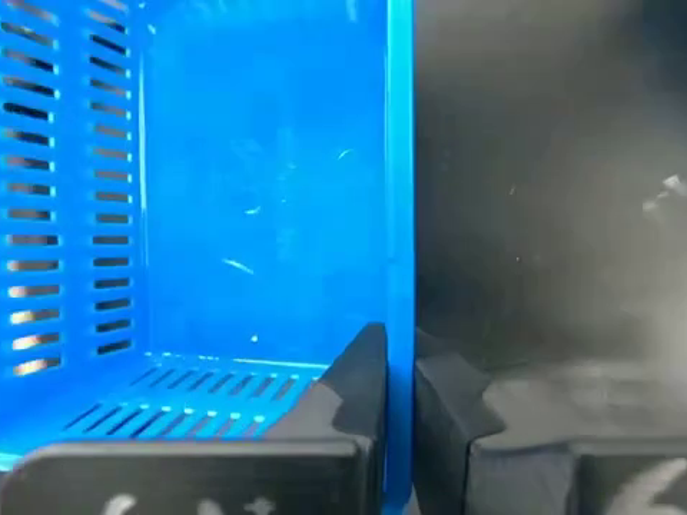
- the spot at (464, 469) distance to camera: 6 centimetres
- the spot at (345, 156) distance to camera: 17 centimetres
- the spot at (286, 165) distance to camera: 18 centimetres
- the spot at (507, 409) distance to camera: 6 centimetres
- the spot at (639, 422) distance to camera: 16 centimetres
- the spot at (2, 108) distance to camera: 13 centimetres
